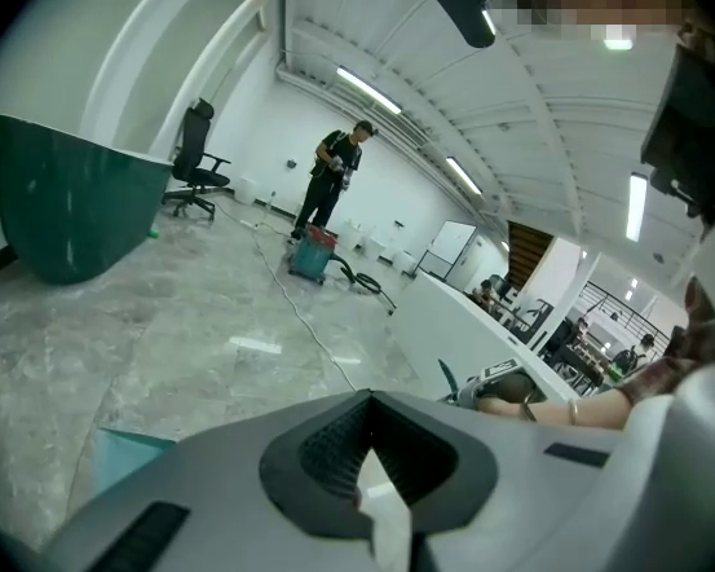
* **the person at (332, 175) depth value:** 2.20 meters.
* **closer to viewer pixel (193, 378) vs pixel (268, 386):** Pixel (193, 378).
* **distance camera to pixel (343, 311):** 1.58 meters.
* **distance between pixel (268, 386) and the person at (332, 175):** 2.30 meters.
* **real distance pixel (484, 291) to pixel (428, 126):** 3.57 meters.
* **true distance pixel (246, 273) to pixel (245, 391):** 0.94 meters.
